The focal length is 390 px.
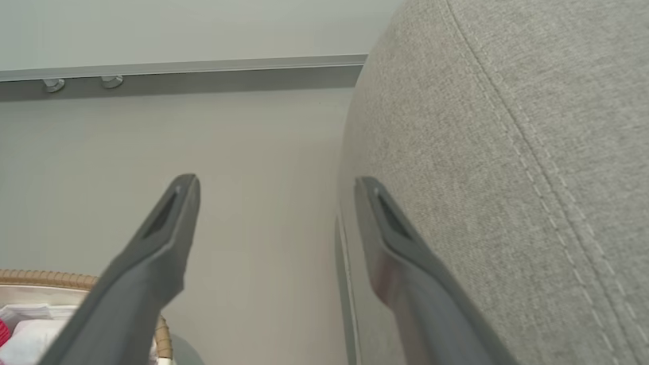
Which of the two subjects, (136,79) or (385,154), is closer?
(385,154)

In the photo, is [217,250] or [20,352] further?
[217,250]

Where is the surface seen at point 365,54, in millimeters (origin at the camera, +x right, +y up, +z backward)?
(63, 198, -607)

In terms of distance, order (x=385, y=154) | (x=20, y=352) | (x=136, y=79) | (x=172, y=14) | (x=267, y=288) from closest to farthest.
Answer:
(x=385, y=154)
(x=20, y=352)
(x=267, y=288)
(x=172, y=14)
(x=136, y=79)

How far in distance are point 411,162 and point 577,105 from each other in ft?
0.24

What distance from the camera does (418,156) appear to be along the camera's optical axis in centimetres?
20.6

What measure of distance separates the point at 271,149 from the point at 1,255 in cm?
38.9

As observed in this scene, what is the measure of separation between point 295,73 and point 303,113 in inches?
3.97

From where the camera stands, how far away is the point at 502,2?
21.1 centimetres

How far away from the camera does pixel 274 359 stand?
413 millimetres

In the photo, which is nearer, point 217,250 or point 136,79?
point 217,250

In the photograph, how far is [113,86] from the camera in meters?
0.64

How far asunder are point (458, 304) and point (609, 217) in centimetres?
9.5

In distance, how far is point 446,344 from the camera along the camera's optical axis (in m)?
0.07

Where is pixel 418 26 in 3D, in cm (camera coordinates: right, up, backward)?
(5.7, 9.5, -24.1)

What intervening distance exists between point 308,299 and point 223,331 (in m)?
0.10

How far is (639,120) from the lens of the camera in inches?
5.99

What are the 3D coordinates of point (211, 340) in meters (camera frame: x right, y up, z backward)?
(-0.121, -0.171, -0.416)

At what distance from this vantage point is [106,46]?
1.737ft

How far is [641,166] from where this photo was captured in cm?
14.3

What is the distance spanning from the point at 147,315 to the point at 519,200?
0.448ft

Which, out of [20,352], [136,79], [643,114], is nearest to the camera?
[643,114]

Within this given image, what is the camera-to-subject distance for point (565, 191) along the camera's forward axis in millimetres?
149
